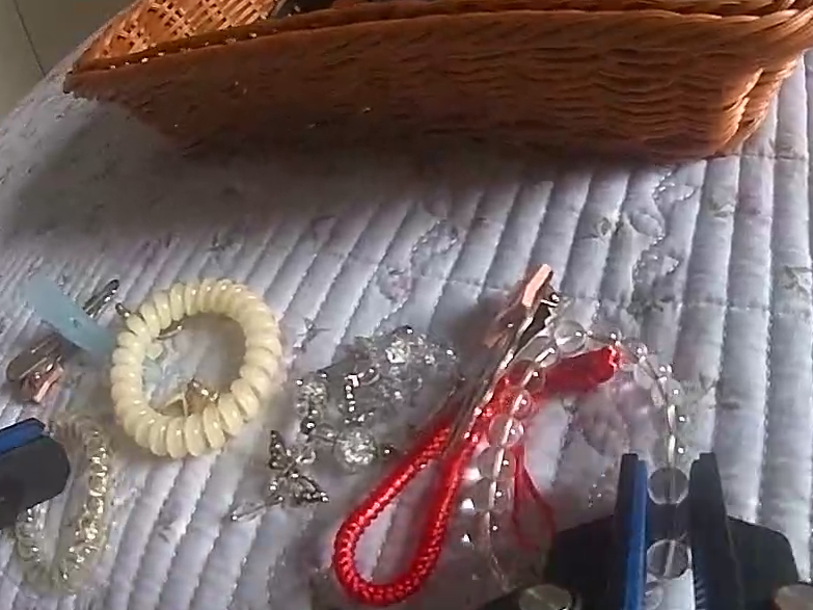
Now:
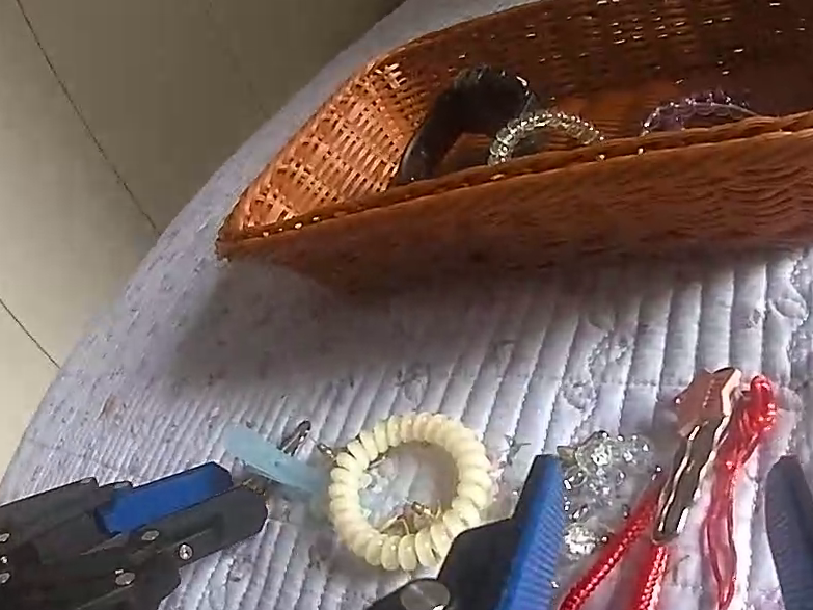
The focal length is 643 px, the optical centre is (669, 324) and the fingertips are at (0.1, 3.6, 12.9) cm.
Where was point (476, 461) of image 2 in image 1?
[266, 342]
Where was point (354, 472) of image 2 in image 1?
[142, 339]
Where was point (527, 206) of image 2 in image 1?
[377, 59]
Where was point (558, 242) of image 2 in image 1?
[408, 114]
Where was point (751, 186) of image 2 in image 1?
[626, 73]
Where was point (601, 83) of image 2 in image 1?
out of view
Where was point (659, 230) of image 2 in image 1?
[521, 115]
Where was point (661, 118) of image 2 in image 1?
out of view
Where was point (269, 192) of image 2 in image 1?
[134, 30]
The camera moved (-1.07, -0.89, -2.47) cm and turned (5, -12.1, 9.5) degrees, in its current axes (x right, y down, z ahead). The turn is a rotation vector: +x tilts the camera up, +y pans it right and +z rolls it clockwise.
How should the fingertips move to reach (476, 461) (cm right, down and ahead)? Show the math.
Same point in image 1: (266, 342)
Lens distortion: too large to triangulate
Depth by eye ≈ 18.1 cm
Right of the camera ≈ -5.7 cm
Down from the camera ≈ 4.0 cm
Offset = (right, down, depth) - fingertips = (-5.7, 4.0, 18.1) - (0.1, 3.6, 12.9) = (-5.8, 0.4, 5.2) cm
Between the fingers? no
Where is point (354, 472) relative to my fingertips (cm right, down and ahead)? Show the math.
Same point in image 1: (142, 339)
Lens distortion: too large to triangulate
Depth by eye ≈ 18.1 cm
Right of the camera ≈ -9.9 cm
Down from the camera ≈ 4.6 cm
Offset = (right, down, depth) - fingertips = (-9.9, 4.6, 18.1) - (0.1, 3.6, 12.9) = (-10.0, 1.0, 5.2) cm
Between the fingers? no
